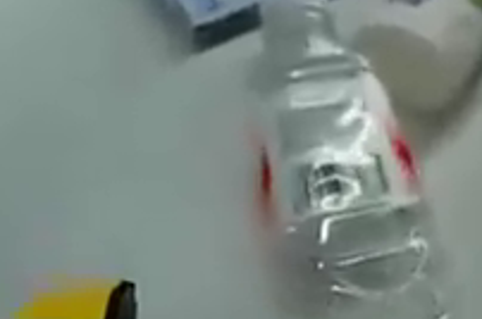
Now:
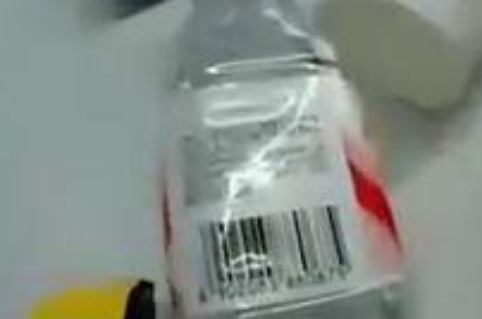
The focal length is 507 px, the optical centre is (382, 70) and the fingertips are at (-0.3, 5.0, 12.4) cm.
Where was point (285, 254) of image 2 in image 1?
[351, 189]
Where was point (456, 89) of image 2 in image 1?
[451, 95]
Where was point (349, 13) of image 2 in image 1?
[377, 40]
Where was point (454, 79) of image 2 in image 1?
[449, 88]
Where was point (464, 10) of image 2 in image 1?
[455, 37]
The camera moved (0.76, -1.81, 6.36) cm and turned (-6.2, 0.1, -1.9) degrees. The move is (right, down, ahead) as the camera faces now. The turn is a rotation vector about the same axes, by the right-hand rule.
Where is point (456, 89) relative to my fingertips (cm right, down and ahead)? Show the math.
In image 1: (451, 95)
Lens distortion: small
Corrected for the turn = (451, 95) rotated by (6.2, -0.1, 1.9) degrees = (450, 42)
Shift in y = 42 − 89 = -47 px
Pixels from centre = 42 − 70 = -28 px
Depth = (focal length × move down − pixels from centre × move ahead) ÷ shift = (507 × (-1.81) − (-28) × 6.36) ÷ (-47) = (-917.67 − (-178.08)) ÷ (-47) = -739.59 ÷ (-47) = 15.7 cm
Right of the camera = (x − centre x) × depth ÷ focal length = (456 − 382) × 15.7 ÷ 507 = 2.3 cm
Down from the camera = (y − centre y) × depth ÷ focal length = (89 − 70) × 15.7 ÷ 507 = 0.6 cm
Offset = (right, down, depth) − fingertips = (2.3, 0.6, 15.7) − (-0.3, 5.0, 12.4) = (2.6, -4.4, 3.3) cm
Between the fingers? no
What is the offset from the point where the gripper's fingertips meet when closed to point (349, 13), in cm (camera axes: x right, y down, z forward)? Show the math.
In image 1: (377, 40)
Lens distortion: small
Corrected for the turn = (377, 40) rotated by (6.2, -0.1, 1.9) degrees = (378, -16)
Shift in x = 378 − 349 = 29 px
Pixels from centre = 378 − 382 = -4 px
Depth = (focal length × move right − pixels from centre × move ahead) ÷ shift = (507 × 0.76 − (-4) × 6.36) ÷ 29 = (385.32 − (-25.44)) ÷ 29 = 410.76 ÷ 29 = 14.2 cm
Right of the camera = (x − centre x) × depth ÷ focal length = (349 − 382) × 14.2 ÷ 507 = -0.9 cm
Down from the camera = (y − centre y) × depth ÷ focal length = (13 − 70) × 14.2 ÷ 507 = -1.6 cm
Offset = (right, down, depth) − fingertips = (-0.9, -1.6, 14.2) − (-0.3, 5.0, 12.4) = (-0.6, -6.6, 1.8) cm
Between the fingers? no
